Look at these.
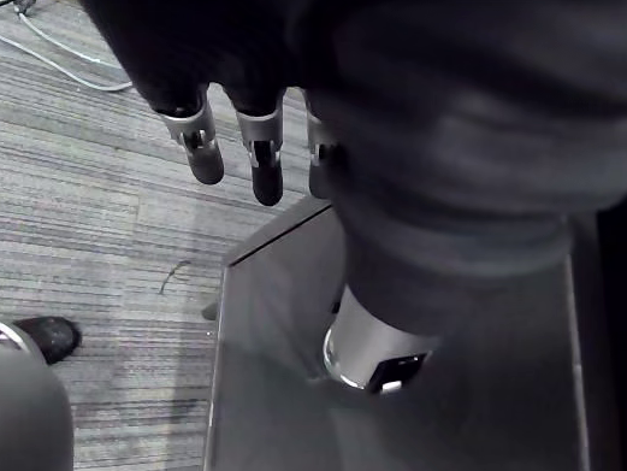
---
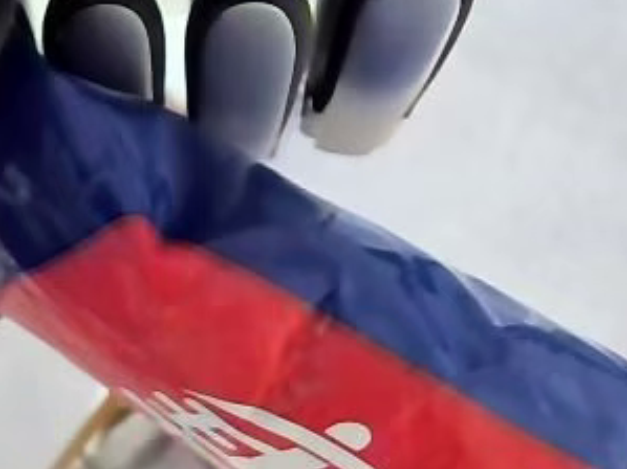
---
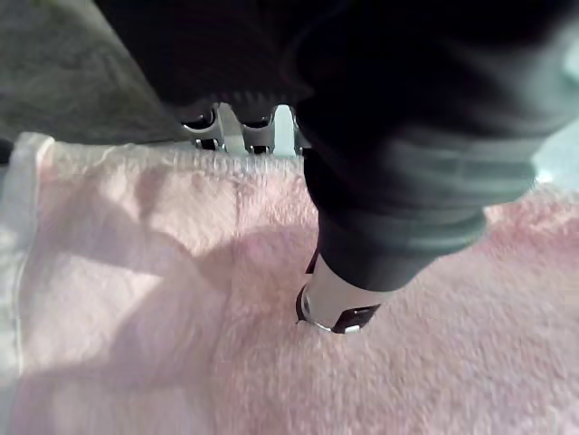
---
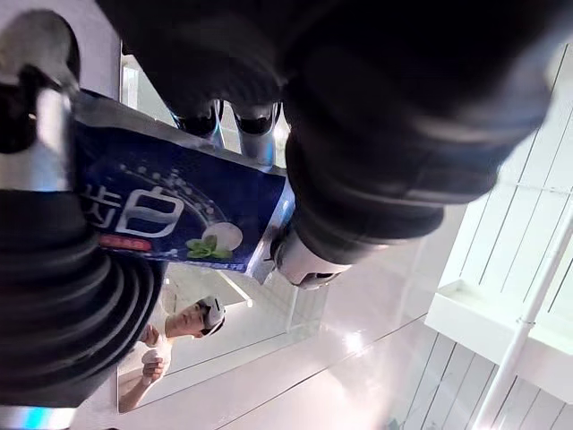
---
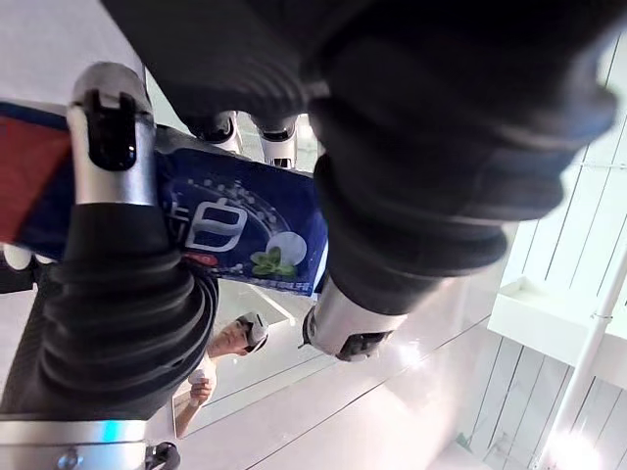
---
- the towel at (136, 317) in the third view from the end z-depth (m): 0.133
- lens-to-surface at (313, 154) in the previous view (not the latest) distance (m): 0.058
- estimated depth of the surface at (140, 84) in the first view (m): 0.103
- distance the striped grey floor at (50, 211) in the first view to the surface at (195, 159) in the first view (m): 0.522
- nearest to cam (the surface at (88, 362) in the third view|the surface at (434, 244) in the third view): surface at (434, 244) in the third view
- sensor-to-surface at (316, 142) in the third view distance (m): 0.066
